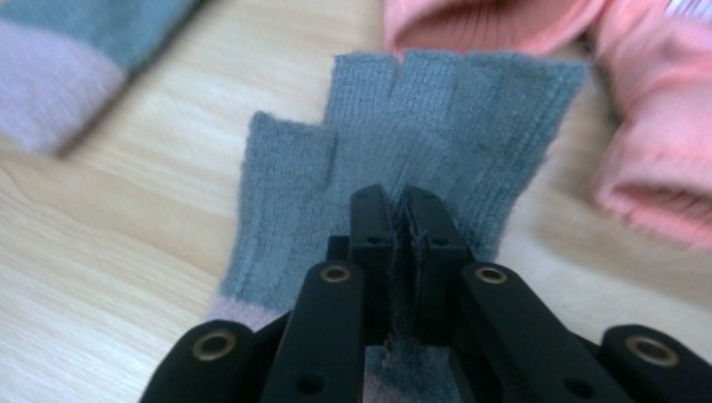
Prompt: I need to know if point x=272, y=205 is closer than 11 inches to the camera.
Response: Yes.

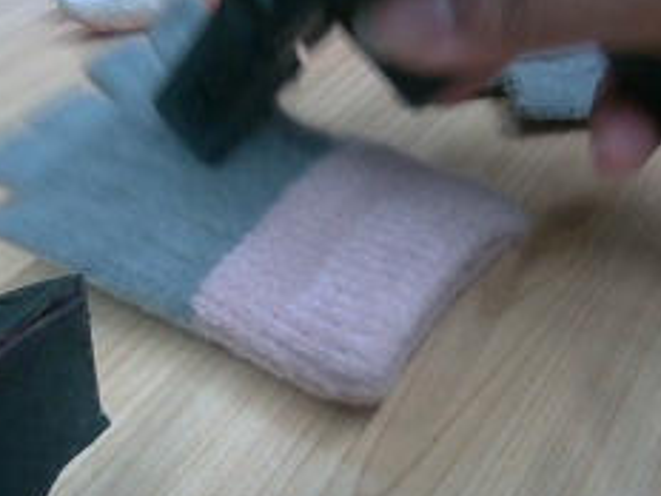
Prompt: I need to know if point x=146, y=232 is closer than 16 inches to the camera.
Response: Yes.

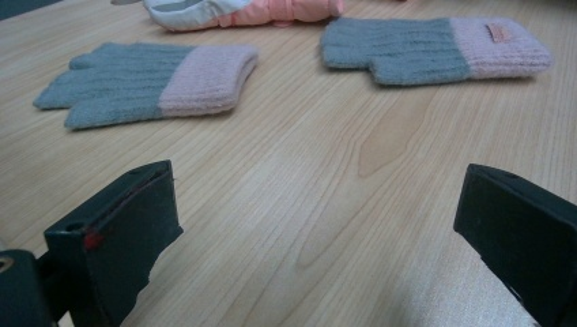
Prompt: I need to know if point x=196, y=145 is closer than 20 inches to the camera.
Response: Yes.

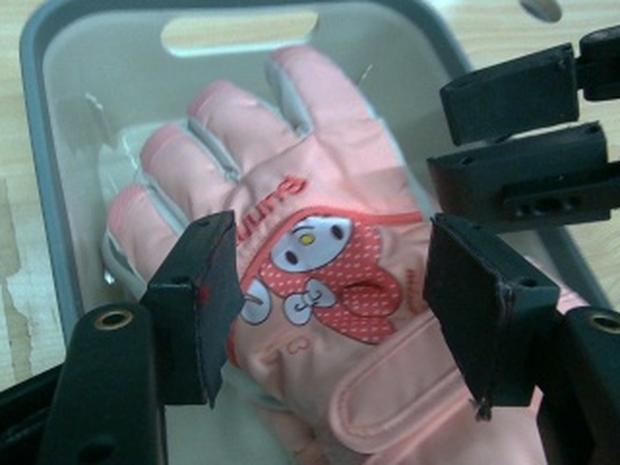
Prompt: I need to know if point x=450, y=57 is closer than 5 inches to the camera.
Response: No.

